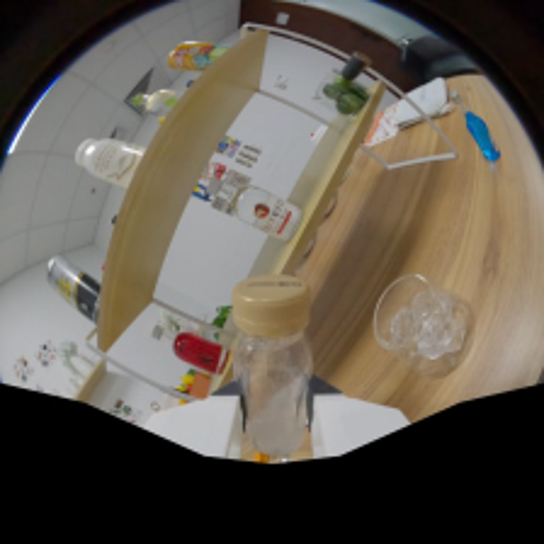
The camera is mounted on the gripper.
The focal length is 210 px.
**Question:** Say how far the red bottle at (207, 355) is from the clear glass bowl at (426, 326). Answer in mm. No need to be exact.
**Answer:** 226 mm

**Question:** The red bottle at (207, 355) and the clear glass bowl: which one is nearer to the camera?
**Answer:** the clear glass bowl

